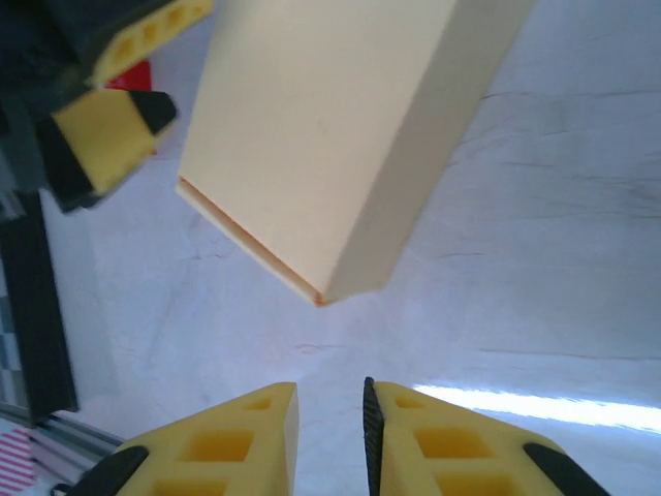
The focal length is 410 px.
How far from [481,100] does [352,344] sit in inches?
4.69

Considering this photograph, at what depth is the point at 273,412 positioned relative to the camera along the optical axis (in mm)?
74

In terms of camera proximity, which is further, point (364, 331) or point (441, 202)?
point (364, 331)

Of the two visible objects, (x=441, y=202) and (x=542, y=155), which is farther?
(x=441, y=202)

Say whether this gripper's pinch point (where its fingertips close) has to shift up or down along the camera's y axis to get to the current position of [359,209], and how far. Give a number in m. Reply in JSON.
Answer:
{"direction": "up", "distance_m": 0.048}

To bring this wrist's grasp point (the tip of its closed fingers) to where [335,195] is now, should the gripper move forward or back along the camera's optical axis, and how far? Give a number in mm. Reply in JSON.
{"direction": "forward", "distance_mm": 49}

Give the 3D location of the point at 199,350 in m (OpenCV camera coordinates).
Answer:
(-0.086, 0.069, 0.278)

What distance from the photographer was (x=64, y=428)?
47.1cm

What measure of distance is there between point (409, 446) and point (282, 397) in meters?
0.028

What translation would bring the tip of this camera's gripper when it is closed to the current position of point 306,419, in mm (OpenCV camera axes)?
(-12, 57, 127)

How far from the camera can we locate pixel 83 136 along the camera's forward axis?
0.632ft

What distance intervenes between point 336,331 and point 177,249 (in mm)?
143

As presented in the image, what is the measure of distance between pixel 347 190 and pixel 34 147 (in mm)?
101

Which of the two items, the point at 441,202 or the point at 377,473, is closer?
the point at 377,473

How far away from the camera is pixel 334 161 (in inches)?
5.52

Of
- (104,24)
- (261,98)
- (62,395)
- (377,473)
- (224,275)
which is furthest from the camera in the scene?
(62,395)

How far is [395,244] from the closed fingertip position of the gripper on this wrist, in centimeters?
8.7

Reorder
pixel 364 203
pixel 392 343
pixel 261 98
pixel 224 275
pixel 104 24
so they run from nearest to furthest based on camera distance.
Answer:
1. pixel 104 24
2. pixel 364 203
3. pixel 261 98
4. pixel 392 343
5. pixel 224 275

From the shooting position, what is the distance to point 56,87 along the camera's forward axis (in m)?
0.109

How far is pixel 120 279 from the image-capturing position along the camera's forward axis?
34.2cm

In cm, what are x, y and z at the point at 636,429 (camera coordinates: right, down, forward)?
(9.9, 5.7, 12.8)

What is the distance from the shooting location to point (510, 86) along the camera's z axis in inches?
5.54

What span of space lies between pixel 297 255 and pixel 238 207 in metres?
0.038

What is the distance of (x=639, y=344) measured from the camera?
0.410 feet

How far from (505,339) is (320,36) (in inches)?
5.01

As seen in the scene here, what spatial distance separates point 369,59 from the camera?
0.418 feet

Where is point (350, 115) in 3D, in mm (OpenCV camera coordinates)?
(8, -44, 134)
